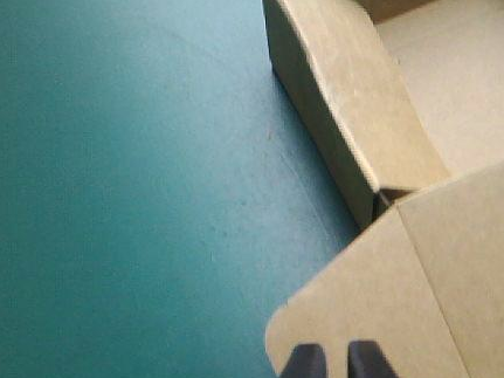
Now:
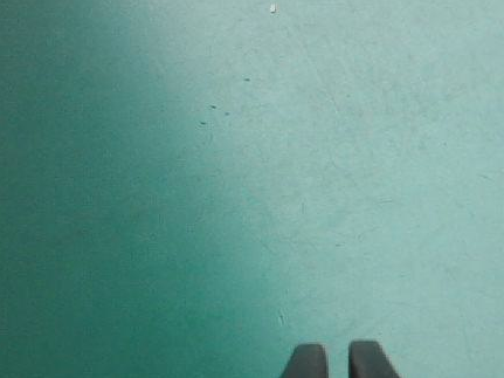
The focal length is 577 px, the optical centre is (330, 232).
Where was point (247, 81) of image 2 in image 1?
[241, 206]
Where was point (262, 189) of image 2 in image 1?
[255, 310]
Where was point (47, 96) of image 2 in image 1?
[57, 221]
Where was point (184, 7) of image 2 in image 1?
[182, 134]
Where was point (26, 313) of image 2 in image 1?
out of view
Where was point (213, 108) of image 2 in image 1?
[210, 232]
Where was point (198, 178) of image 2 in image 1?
[197, 300]
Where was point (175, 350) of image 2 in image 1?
out of view
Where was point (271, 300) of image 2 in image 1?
out of view
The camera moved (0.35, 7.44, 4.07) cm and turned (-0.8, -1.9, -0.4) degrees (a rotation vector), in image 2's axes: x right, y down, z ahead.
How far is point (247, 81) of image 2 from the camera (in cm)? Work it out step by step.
Match in image 1: (241, 206)
Lens distortion: small
Corrected for the turn = (241, 206) rotated by (0.8, 1.9, 0.4) degrees = (261, 198)
Parallax in y = 198 - 81 = 117 px
Pixels from centre = 198 - 232 = -34 px
Depth = (focal length * move down - pixels from centre * move ahead) / parallax = (577 * 7.44 - (-34) * 4.07) / 117 = (4292.88 - (-138.38)) / 117 = 4431.26 / 117 = 37.9 cm
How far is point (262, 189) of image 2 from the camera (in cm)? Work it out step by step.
Match in image 1: (255, 310)
Lens distortion: small
Corrected for the turn = (255, 310) rotated by (0.8, 1.9, 0.4) degrees = (274, 301)
Parallax in y = 301 - 189 = 112 px
Pixels from centre = 301 - 232 = 69 px
Depth = (focal length * move down - pixels from centre * move ahead) / parallax = (577 * 7.44 - 69 * 4.07) / 112 = (4292.88 - 280.83) / 112 = 4012.05 / 112 = 35.8 cm
